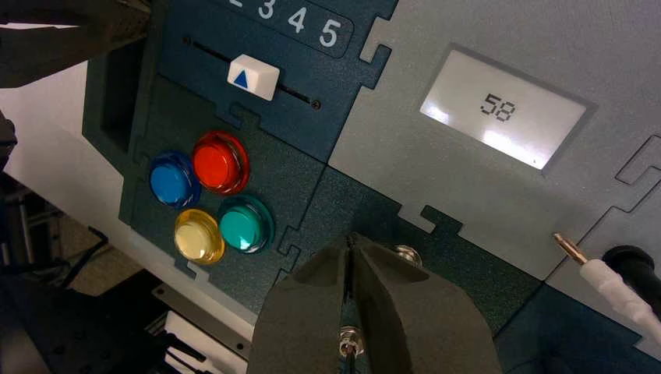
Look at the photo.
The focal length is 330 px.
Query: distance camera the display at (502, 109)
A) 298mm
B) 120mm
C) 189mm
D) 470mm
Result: B) 120mm
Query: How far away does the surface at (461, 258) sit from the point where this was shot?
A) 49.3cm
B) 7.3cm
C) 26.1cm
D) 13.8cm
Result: D) 13.8cm
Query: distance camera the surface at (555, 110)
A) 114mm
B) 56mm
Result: A) 114mm
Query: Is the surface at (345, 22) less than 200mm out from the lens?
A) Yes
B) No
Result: A) Yes
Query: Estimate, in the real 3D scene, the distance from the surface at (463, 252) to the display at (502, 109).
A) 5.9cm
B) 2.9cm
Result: A) 5.9cm
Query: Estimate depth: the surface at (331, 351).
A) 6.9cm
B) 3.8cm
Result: A) 6.9cm
